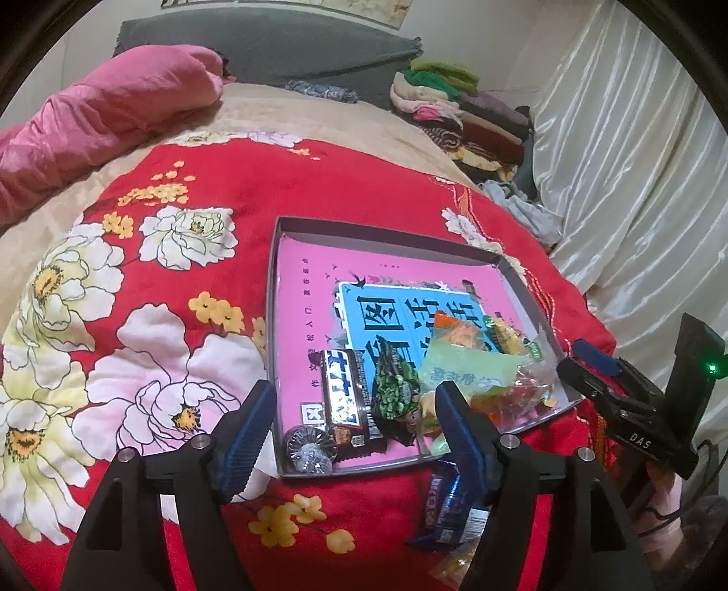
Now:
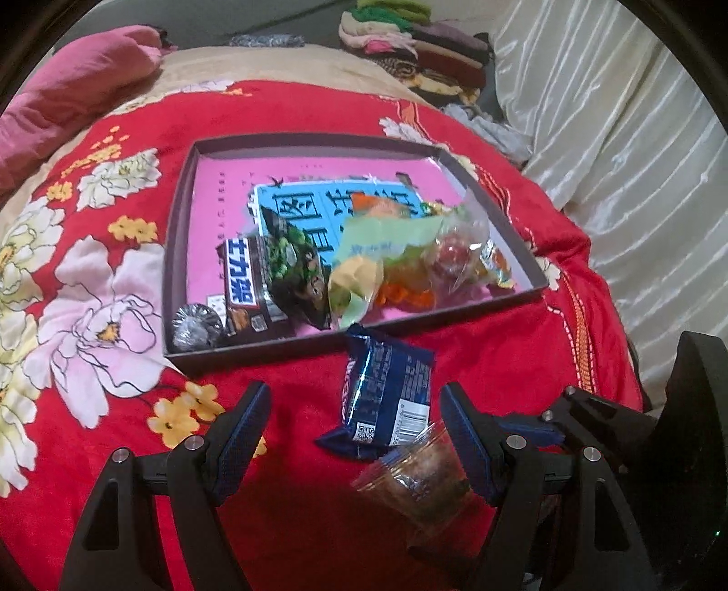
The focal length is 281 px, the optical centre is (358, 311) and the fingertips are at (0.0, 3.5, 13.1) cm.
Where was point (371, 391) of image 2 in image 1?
[455, 506]
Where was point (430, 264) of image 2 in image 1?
[503, 397]
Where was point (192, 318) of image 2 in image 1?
[313, 446]
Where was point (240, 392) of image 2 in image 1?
[340, 502]
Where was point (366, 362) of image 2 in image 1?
[454, 484]
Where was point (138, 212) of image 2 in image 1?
[219, 289]
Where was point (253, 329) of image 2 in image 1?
[351, 445]
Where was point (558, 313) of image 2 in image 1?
[585, 421]
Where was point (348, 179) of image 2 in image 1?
[423, 286]
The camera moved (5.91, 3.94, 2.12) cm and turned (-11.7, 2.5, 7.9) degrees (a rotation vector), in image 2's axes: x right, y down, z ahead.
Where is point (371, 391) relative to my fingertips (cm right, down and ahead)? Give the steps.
In image 1: (455, 506)
Lens distortion: too large to triangulate
Estimated depth ≈ 13.4 cm
Right of the camera = (x - centre x) × depth / focal length = (371 - 358) × 13.4 / 281 = 0.6 cm
Down from the camera = (y - centre y) × depth / focal length = (391 - 311) × 13.4 / 281 = 3.8 cm
From the fingertips = (right, down, depth) - fingertips = (0.6, 3.8, 13.4) - (0.0, 3.5, 13.1) = (0.6, 0.3, 0.3) cm
Between the fingers? yes
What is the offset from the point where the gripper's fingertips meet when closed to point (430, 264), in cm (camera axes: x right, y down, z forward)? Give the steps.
In image 1: (503, 397)
Lens distortion: too large to triangulate
Estimated depth ≈ 16.4 cm
Right of the camera = (x - centre x) × depth / focal length = (430 - 358) × 16.4 / 281 = 4.2 cm
Down from the camera = (y - centre y) × depth / focal length = (264 - 311) × 16.4 / 281 = -2.7 cm
From the fingertips = (right, down, depth) - fingertips = (4.2, -2.7, 16.4) - (0.0, 3.5, 13.1) = (4.2, -6.2, 3.3) cm
Between the fingers? no
